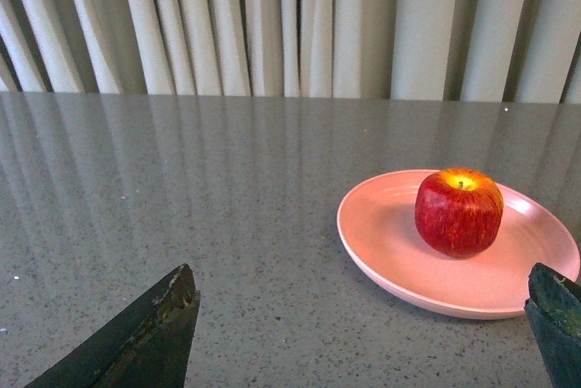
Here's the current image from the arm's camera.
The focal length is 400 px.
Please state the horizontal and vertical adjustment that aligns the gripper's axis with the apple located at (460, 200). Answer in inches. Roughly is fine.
4 inches right, then 4 inches down.
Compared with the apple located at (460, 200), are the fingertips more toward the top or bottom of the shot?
Bottom.
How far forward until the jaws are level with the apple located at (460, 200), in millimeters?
180 millimeters.
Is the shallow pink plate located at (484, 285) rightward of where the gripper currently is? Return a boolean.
True
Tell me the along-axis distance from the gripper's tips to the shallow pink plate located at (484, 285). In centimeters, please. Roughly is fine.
15 centimeters.
